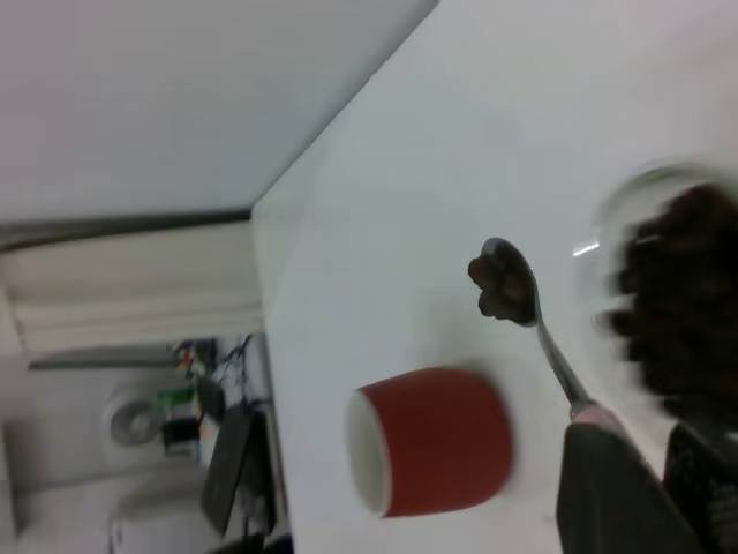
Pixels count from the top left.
distance camera to the coffee beans at (499, 287) = 7.7 inches.
far object pixel (675, 203) vs pixel (128, 493) = Pixel (128, 493).
deeper of pixel (83, 536) and pixel (506, 155) = Pixel (83, 536).
camera range to pixel (624, 446) = 4.4 inches.
excess range of pixel (37, 522) relative to pixel (343, 34) = 95.0 inches.
direct distance the coffee beans at (499, 287)–pixel (128, 493) = 124.6 inches.
